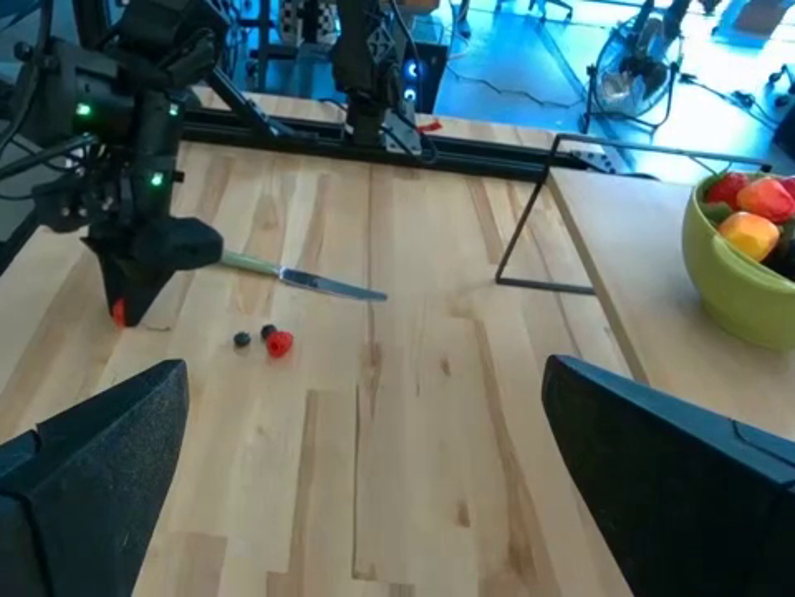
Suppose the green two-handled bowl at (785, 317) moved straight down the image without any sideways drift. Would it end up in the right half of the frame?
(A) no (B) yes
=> (B)
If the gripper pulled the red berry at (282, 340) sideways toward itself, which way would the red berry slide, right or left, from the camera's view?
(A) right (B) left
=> (A)
